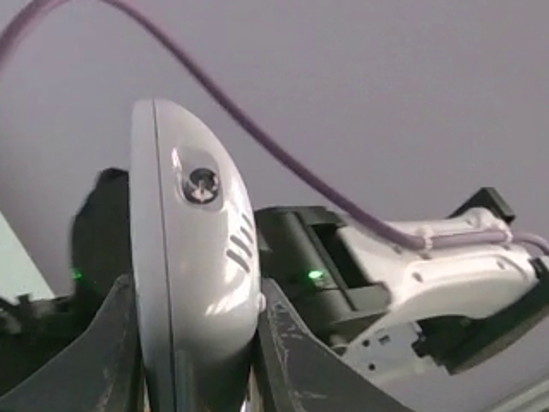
Operator: farther from camera: point column 450, row 254 than point column 170, row 345? Return a boolean.
Robot: True
Operator: farther from camera: point column 488, row 50 than point column 518, row 327? Return a boolean.
Robot: True
Operator: Not the pixel distance, the real one: how far is point column 333, row 35 from point column 170, row 345 in mm?
Robot: About 774 millimeters.
Operator: distance from camera to point column 512, row 119 in mm?
Robot: About 838 millimeters.
Operator: What's the depth to point column 131, row 21 in mm?
Robot: About 838 millimeters.
